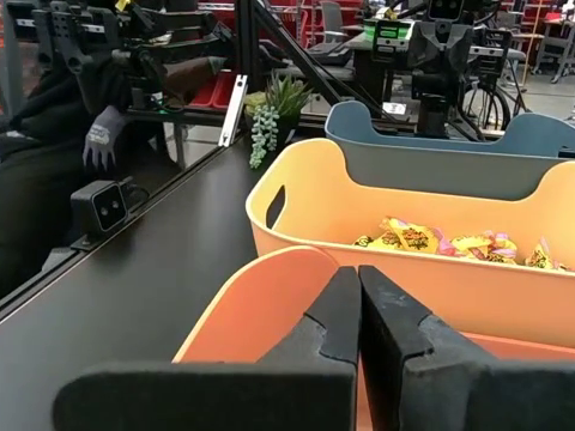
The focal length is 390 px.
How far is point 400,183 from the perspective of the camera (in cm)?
35.8

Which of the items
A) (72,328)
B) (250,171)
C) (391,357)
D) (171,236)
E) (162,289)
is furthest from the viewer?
(250,171)

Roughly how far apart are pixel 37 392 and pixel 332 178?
27.3 centimetres

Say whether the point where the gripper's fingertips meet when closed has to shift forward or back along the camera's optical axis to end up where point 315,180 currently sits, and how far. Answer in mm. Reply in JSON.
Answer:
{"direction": "forward", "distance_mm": 248}

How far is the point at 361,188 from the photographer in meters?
0.369

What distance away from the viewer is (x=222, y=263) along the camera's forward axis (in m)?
0.382

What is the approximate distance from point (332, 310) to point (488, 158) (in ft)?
1.005

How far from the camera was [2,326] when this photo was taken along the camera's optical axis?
12.16 inches

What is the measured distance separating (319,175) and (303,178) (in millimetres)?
20

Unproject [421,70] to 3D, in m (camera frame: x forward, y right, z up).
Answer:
(0.517, 0.183, 0.199)

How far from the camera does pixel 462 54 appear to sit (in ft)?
1.612

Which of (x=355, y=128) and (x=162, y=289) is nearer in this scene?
(x=162, y=289)

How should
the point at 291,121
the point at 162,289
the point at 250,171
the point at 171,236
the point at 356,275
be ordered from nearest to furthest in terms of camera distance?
the point at 356,275 → the point at 162,289 → the point at 171,236 → the point at 250,171 → the point at 291,121

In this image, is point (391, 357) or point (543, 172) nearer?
point (391, 357)

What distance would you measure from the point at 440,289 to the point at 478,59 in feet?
1.518

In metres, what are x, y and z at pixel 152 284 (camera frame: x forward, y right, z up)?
(0.354, -0.120, -0.062)

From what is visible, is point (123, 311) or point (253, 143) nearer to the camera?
point (123, 311)

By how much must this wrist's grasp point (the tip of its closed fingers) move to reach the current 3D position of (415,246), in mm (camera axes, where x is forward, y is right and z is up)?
(233, 96, -8)

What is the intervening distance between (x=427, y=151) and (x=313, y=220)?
0.393ft

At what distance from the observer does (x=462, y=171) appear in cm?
33.6

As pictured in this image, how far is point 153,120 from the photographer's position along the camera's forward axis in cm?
86.6

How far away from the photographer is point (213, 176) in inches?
22.99

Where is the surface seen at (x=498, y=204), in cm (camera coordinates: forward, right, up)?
(33.7, 19.2, 1.0)

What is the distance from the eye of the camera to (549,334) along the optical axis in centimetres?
19.3

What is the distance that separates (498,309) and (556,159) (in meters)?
0.190

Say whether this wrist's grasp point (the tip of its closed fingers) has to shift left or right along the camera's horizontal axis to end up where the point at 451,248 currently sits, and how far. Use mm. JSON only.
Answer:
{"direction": "right", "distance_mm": 126}

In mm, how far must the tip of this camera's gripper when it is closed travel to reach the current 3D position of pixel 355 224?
278
